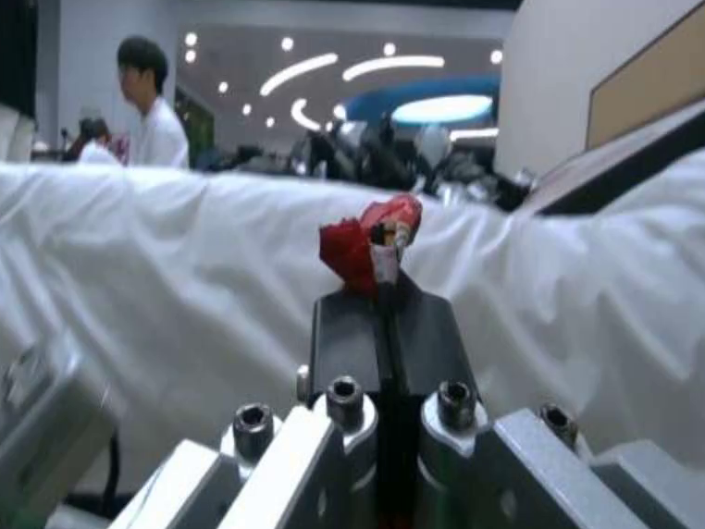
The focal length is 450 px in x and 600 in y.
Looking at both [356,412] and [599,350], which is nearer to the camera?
[356,412]

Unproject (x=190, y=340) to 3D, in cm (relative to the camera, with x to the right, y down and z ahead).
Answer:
(-11.8, 4.2, 32.1)

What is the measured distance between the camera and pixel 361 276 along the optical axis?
0.429ft

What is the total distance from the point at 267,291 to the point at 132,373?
0.364 ft

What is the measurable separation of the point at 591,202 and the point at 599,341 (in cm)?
20.0

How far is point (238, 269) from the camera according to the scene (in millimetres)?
329

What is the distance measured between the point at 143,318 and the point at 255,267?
8.7 centimetres

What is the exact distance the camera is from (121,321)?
0.324m

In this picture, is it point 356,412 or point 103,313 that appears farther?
point 103,313

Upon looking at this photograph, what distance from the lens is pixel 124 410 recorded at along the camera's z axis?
1.096 ft

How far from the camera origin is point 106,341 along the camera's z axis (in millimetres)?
326

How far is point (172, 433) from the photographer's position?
0.328 meters

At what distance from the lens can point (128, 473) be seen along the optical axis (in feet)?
1.131

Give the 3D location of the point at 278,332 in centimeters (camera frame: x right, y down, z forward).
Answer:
(-5.4, 3.7, 32.3)

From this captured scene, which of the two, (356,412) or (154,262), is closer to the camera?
(356,412)

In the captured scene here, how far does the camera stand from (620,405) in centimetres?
31.3

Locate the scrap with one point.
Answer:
(371,239)

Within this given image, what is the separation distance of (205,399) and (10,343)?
16.1 cm
